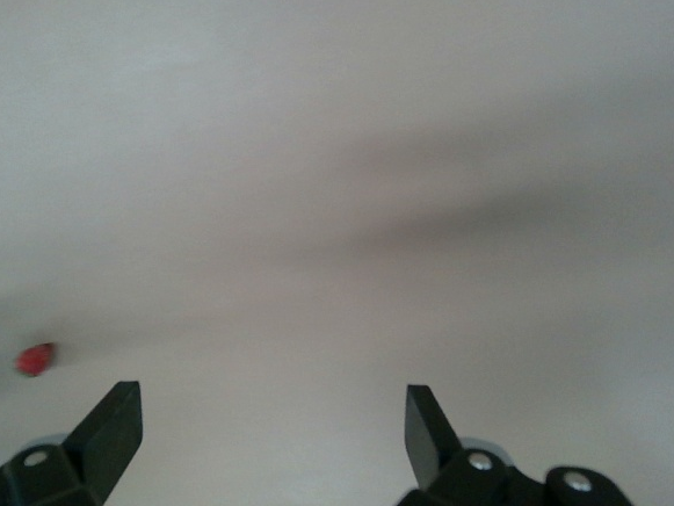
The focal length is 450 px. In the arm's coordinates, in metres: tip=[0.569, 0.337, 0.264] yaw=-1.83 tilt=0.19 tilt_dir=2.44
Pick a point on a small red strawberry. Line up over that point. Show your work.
Small red strawberry: pixel (36, 358)
Going straight down, the gripper lands at: (315, 211)
Error right in the picture ≈ -0.294 m
Error up in the picture ≈ -0.157 m
Picture right, in the arm's axes = (cos(yaw), sin(yaw)) = (cos(-1.83), sin(-1.83)) = (-0.256, -0.967)
Picture up, in the arm's axes = (-sin(yaw), cos(yaw)) = (0.967, -0.256)
Move = error right × picture right + error up × picture up = -0.294 × (-0.256, -0.967) + (-0.157) × (0.967, -0.256) = (-0.077, 0.324) m
Target = tip + move = (0.569, 0.337) + (-0.077, 0.324) = (0.492, 0.661) m
Length of the move = √((-0.077)² + 0.324²) = 0.333 m
Already lined up (within 0.02 m)? 0.333 ≥ 0.02, so no
